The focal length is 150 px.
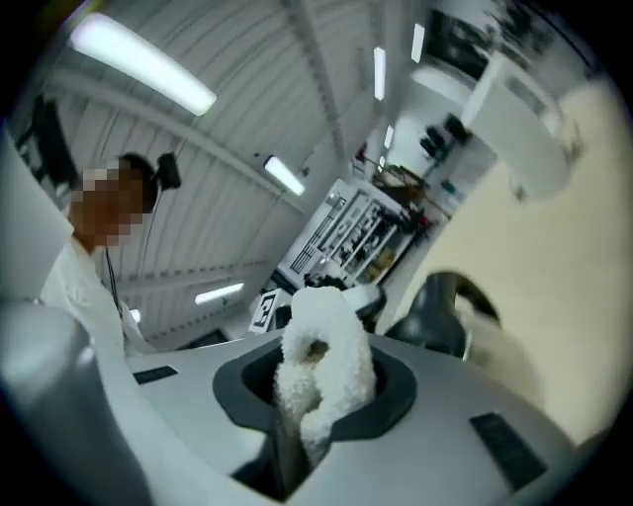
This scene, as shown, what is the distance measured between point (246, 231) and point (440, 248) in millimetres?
2861

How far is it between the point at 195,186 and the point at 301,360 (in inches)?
86.18

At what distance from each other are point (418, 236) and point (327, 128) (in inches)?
111.97

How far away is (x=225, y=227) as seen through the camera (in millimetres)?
2205

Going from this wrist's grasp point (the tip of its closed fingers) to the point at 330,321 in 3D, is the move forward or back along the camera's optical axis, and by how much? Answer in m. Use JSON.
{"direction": "back", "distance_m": 0.039}

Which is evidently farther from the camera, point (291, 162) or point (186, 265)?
point (291, 162)

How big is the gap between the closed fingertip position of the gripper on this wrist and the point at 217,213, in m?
2.448

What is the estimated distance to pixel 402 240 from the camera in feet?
9.955

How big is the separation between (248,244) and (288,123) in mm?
2310

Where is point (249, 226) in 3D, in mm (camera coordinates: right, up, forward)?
(-1282, 516, 2635)

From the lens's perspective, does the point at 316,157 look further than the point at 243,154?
Yes

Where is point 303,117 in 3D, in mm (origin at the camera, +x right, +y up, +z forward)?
(-240, 2195, 1887)

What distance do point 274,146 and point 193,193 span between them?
132.9 centimetres

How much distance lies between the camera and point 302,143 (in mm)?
2271

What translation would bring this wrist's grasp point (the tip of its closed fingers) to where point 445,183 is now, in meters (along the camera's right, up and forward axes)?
(2.589, 1.496, 2.215)

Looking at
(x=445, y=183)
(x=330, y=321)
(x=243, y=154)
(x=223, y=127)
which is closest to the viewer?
(x=330, y=321)

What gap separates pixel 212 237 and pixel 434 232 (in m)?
3.851

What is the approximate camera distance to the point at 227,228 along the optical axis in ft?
7.427

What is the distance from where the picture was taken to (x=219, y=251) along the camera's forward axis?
94.09 inches

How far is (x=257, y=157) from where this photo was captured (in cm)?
185.6

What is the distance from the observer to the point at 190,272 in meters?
2.078

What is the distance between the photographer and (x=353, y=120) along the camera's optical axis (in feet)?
8.539

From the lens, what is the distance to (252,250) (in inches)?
121.33

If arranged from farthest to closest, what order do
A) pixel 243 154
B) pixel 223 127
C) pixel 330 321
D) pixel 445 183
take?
pixel 445 183 → pixel 243 154 → pixel 223 127 → pixel 330 321

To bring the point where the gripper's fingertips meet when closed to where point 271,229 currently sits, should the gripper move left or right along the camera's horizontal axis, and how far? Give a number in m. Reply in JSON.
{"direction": "left", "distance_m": 1.015}

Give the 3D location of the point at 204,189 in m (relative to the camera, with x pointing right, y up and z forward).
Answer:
(-1.444, 0.827, 1.540)

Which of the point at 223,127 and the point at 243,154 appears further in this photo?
the point at 243,154
